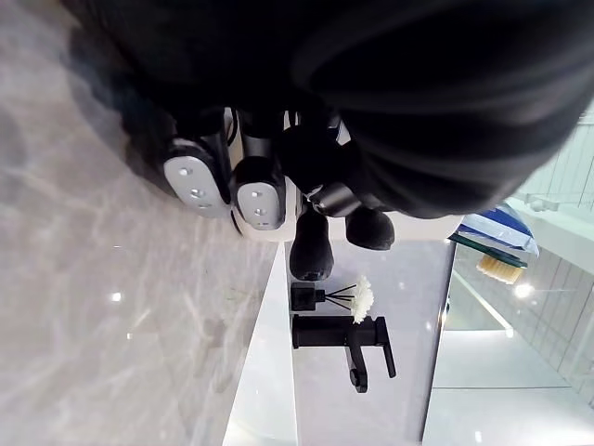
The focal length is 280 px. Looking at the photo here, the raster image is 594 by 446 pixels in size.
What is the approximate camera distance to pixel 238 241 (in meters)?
0.18

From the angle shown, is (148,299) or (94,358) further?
(148,299)

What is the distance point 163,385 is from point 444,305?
0.55 meters

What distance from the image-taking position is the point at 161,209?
0.314 feet

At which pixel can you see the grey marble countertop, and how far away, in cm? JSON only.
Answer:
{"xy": [103, 315], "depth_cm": 7.4}

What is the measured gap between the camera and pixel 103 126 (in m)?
0.07

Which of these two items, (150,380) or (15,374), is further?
(150,380)

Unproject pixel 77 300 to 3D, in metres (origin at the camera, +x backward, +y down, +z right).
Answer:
(-0.066, 0.016, -0.053)

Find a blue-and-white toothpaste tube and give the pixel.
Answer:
(502, 232)

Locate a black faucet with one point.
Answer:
(342, 333)

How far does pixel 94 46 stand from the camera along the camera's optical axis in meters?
0.07

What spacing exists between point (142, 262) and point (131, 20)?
0.06 metres

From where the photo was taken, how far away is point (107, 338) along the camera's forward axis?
0.08 m

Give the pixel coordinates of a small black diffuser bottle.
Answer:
[307, 298]

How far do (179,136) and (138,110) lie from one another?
0.01m

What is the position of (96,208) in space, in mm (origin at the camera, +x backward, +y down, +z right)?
(-70, -6, -52)

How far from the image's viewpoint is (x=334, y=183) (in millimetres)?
82

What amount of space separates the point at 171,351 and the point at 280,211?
0.220 ft

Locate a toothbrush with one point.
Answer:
(502, 268)

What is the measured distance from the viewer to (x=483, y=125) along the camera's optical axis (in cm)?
4.8

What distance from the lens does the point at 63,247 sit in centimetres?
6.1

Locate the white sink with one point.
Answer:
[264, 390]

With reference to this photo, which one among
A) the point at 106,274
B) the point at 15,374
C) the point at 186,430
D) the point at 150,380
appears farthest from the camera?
the point at 186,430
